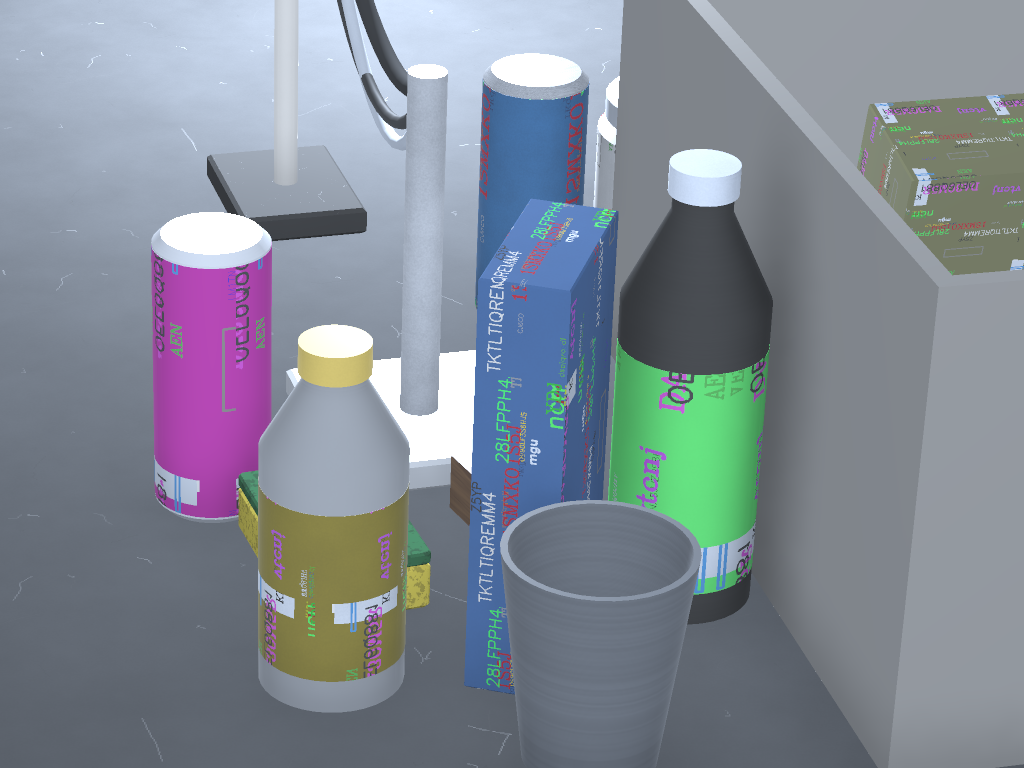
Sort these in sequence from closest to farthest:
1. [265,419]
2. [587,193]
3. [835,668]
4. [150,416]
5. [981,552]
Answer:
[981,552] → [835,668] → [265,419] → [150,416] → [587,193]

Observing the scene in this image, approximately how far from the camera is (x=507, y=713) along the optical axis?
1351 millimetres

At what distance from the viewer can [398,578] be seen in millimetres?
1337

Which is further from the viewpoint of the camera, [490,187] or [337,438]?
[490,187]

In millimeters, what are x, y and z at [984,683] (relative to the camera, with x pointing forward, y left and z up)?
(1307, -189, -120)

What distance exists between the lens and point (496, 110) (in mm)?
1618

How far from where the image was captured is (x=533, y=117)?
1611 mm

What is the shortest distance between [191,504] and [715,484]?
246mm

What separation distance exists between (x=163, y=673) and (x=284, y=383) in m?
0.271

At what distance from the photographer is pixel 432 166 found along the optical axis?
1.493m

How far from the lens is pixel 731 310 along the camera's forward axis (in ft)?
4.452

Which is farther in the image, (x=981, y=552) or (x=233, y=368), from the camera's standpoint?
(x=233, y=368)

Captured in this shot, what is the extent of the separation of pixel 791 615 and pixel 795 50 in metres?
0.324

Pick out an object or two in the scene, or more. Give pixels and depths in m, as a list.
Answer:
- can (209, 360): 1.441 m
- bottle (332, 533): 1.308 m

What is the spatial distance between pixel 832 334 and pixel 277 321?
1.378ft

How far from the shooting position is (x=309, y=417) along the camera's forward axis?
1.301m

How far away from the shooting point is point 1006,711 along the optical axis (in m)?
1.317

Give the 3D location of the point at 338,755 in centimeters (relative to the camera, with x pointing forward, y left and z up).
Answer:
(131.9, 7.0, -15.0)
